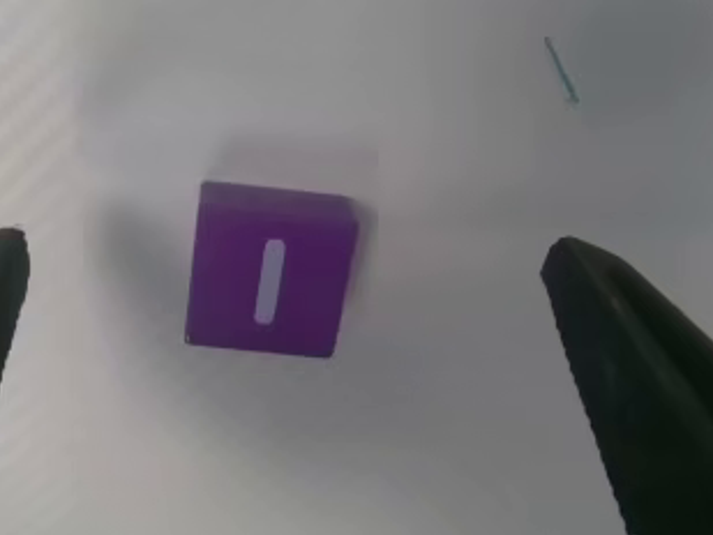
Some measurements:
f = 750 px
Guess how far point 174,21 is from the lens.
1) 5 cm 2) 20 cm 3) 8 cm 4) 13 cm
4)
Which of point 379,8 and point 250,353 is at the greater distance from the camera?
1) point 379,8 2) point 250,353
2)
Depth-wise, how much farther is point 158,289 than point 663,386?
1) 3 cm 2) 2 cm 3) 5 cm 4) 1 cm
3)
Using depth, how far is point 379,8 from point 663,386?
1) 8 cm 2) 1 cm 3) 2 cm 4) 3 cm
1)
How far off is point 185,79 from point 158,289?
1) 4 cm 2) 9 cm
1)
Range to point 148,220?
1) 14 cm 2) 10 cm 3) 5 cm 4) 7 cm
1)
